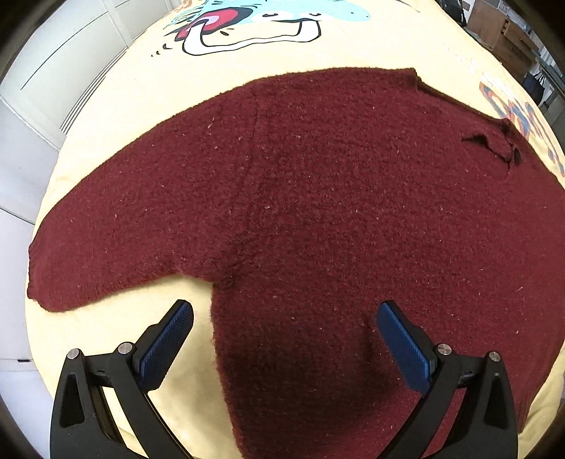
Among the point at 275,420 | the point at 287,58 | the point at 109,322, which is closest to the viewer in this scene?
the point at 275,420

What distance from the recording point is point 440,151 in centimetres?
15.7

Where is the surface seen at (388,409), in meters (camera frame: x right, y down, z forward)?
(0.079, 0.134, 0.115)

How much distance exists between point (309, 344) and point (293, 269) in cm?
5.2

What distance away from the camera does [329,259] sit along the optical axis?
0.144 meters

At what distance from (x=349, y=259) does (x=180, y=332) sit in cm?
11.4

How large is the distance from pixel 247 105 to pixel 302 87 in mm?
57

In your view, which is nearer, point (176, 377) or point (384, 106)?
point (176, 377)

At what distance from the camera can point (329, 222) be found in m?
0.149

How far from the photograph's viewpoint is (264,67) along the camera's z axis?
0.209m

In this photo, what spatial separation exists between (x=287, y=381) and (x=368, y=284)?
88mm

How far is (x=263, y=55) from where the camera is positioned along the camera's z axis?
22.0cm

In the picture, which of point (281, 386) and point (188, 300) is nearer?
point (281, 386)

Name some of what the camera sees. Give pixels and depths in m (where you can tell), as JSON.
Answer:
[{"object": "yellow bedspread", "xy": [117, 117]}, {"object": "dark red knitted sweater", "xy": [317, 197], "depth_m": 0.154}]

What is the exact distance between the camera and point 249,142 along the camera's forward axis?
6.54 inches

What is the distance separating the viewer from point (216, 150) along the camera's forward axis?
6.56 inches

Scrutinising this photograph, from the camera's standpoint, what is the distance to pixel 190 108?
185mm

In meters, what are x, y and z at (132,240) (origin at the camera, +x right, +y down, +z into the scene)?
(-0.136, 0.002, 0.157)
